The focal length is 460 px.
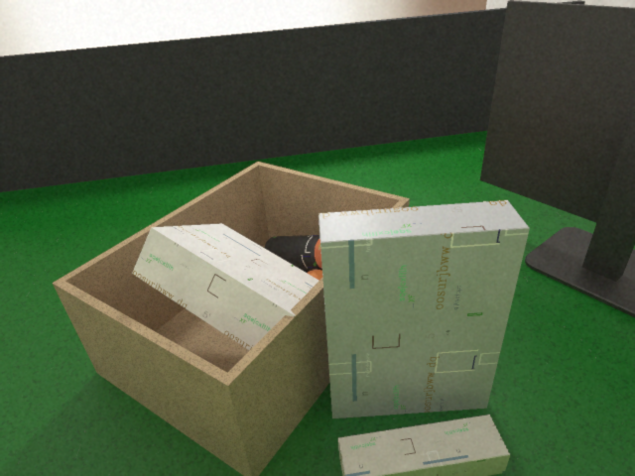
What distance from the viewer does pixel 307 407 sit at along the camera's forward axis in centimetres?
58.6

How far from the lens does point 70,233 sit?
995mm

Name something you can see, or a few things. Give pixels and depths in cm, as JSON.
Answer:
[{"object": "box", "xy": [418, 304], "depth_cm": 47.6}]

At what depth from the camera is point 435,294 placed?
1.536 ft

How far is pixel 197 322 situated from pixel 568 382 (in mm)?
543

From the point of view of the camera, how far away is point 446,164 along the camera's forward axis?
3.831 feet

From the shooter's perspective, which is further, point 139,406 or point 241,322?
point 139,406

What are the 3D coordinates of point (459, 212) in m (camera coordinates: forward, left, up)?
(0.456, -0.142, 0.025)

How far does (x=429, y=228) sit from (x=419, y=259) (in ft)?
0.103

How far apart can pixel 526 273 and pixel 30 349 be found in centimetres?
82.3

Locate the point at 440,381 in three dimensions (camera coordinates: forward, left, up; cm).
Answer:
(54.6, -14.7, -17.1)

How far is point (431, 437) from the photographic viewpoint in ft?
1.676

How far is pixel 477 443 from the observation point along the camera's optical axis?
50.2 cm

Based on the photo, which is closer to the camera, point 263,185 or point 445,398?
point 445,398

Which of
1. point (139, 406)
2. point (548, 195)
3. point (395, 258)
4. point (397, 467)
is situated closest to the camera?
point (395, 258)

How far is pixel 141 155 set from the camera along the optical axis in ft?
3.933

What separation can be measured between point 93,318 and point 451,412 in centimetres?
45.7

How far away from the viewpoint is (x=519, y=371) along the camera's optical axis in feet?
2.045
